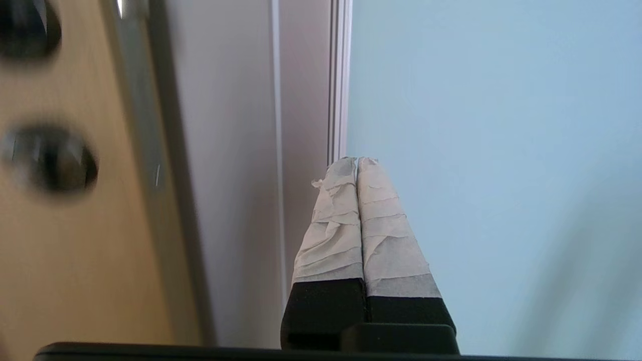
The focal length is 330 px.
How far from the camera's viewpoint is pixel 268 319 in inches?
16.40
